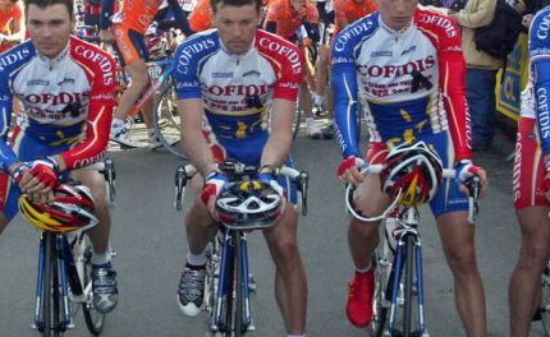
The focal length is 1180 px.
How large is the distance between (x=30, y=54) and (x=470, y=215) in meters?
2.26

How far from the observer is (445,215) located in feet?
18.4

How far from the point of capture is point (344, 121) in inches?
219

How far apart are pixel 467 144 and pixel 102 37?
27.1ft

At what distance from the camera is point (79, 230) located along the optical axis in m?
5.44

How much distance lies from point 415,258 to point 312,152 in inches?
285

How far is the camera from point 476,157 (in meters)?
12.1

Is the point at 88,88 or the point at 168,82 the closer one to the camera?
the point at 88,88

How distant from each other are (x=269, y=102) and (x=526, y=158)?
130cm

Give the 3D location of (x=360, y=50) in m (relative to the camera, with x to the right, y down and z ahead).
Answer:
(0.42, -0.58, 5.84)

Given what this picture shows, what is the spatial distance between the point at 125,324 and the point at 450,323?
1.84 m

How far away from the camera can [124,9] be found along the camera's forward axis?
40.7ft

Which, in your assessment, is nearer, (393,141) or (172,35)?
(393,141)

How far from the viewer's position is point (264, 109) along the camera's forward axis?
239 inches

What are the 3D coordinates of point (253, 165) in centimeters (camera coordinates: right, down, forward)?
(-11, -2, 611)

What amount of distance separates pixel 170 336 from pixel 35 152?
1.29 m

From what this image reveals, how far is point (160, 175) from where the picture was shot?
11.3m

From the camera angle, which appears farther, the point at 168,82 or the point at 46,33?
the point at 168,82

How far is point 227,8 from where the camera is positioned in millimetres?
5609

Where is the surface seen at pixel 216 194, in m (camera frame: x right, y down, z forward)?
(-0.26, 0.11, 5.20)

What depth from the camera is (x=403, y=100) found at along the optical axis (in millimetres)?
5909
